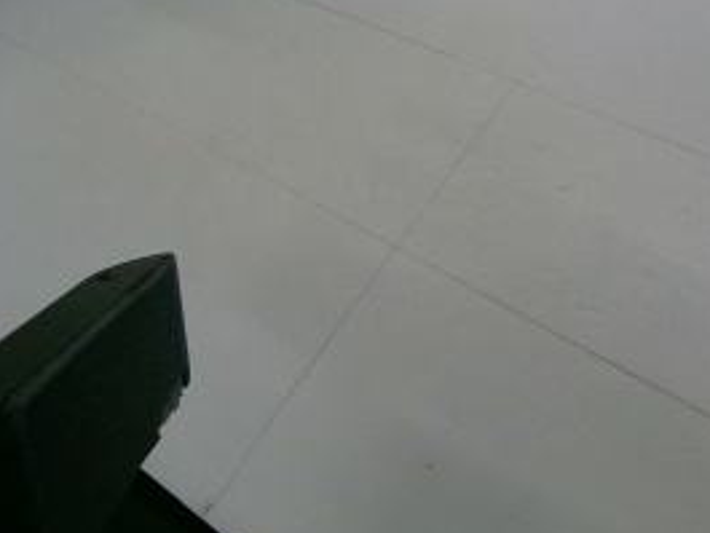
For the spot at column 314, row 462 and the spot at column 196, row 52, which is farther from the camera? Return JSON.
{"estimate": "spot at column 196, row 52"}
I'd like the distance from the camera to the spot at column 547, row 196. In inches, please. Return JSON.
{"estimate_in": 8.4}
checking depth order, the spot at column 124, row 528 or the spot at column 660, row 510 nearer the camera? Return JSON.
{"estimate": "spot at column 660, row 510"}
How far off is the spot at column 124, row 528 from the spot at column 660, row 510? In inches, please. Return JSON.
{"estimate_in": 6.4}
